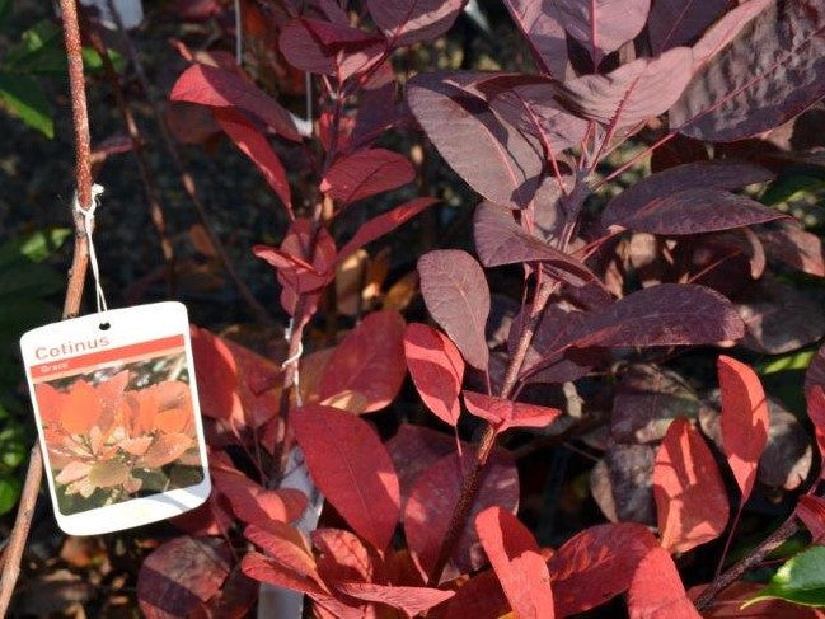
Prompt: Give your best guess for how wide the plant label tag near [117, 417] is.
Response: For the plant label tag near [117, 417], the width is 7.6 centimeters.

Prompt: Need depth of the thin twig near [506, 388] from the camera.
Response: The thin twig near [506, 388] lies at roughly 75.5 centimeters from the camera.

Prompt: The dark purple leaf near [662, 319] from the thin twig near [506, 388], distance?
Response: Taking depth into account, the dark purple leaf near [662, 319] and the thin twig near [506, 388] are 8.8 centimeters apart.

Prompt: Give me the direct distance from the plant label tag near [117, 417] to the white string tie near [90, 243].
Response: The segment joining the plant label tag near [117, 417] and the white string tie near [90, 243] has a length of 10.1 centimeters.

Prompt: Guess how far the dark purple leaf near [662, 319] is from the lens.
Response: The z-distance from the camera to the dark purple leaf near [662, 319] is 70.6 centimeters.

